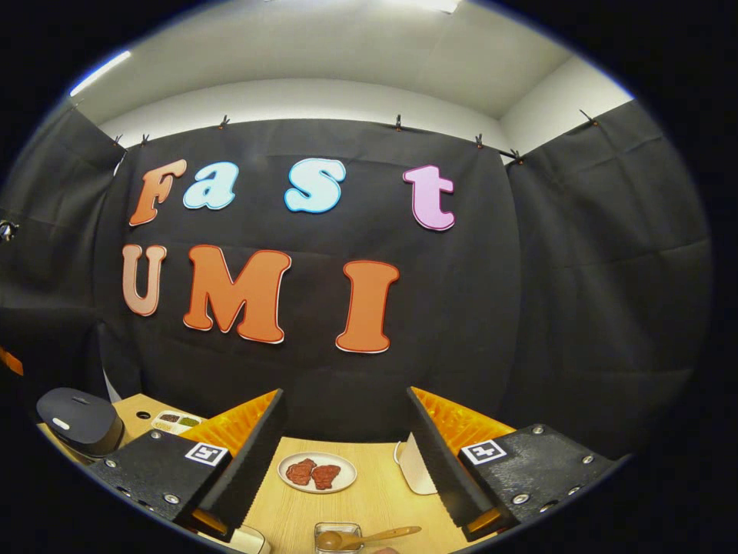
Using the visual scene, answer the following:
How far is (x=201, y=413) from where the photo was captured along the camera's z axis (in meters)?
0.614

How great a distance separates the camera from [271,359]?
67.5 centimetres

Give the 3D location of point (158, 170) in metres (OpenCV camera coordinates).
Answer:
(-0.878, -0.534, 0.665)

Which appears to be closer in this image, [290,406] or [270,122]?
[290,406]

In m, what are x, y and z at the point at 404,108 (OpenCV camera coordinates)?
(0.329, -1.519, 1.517)

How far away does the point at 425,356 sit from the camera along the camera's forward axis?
740 mm

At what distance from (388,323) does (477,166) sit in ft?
2.757

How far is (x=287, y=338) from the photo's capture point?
68.8 cm

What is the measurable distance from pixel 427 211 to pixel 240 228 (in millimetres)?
624

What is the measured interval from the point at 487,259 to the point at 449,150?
551 millimetres

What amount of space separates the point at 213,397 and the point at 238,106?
6.077 feet

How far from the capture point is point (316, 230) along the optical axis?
2.417ft

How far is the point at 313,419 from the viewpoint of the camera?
0.661 meters

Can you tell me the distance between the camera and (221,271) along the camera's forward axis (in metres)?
0.677

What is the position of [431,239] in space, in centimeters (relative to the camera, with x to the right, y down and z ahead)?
(20.9, -13.9, 79.4)

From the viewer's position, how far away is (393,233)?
774mm

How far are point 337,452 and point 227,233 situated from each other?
0.849 metres

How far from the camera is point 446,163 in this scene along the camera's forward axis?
34.41 inches

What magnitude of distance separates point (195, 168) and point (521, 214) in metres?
1.368

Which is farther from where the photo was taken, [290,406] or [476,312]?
[476,312]

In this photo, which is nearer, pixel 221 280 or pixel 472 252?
pixel 221 280
